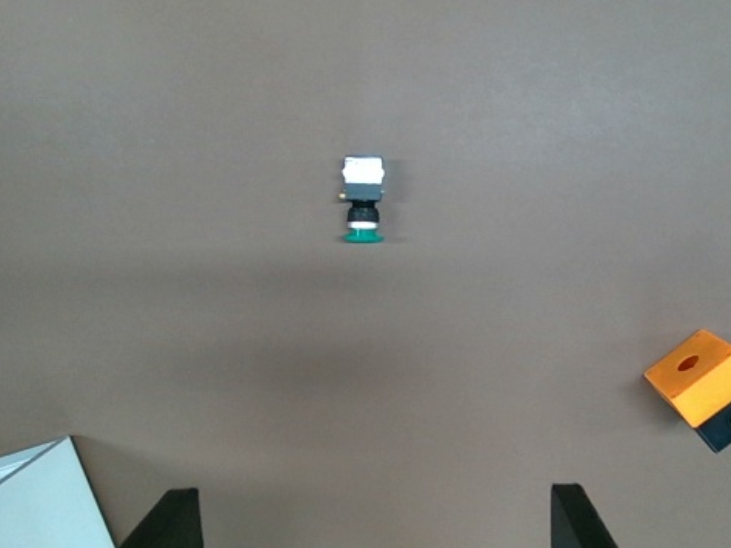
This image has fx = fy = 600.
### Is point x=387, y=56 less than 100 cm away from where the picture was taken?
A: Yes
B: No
A

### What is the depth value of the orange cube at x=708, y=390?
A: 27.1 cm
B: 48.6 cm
B

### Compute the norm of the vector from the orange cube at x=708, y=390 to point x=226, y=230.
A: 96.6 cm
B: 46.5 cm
B

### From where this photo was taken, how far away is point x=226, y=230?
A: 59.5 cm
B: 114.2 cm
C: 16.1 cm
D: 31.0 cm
A

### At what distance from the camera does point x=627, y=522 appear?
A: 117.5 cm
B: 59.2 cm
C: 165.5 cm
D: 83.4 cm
B

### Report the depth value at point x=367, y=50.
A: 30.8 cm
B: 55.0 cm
B

